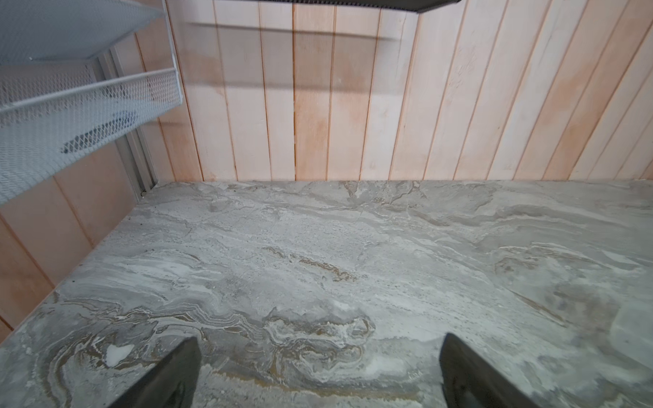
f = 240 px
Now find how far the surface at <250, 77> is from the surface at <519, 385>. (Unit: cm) roughly 47.9 cm
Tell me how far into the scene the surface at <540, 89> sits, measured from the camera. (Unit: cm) roughly 47.0 cm
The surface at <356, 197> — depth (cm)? roughly 43.2 cm
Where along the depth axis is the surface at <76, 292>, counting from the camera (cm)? roughly 24.9 cm
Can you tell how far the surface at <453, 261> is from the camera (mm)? roughly 317 mm
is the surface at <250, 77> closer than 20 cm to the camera no
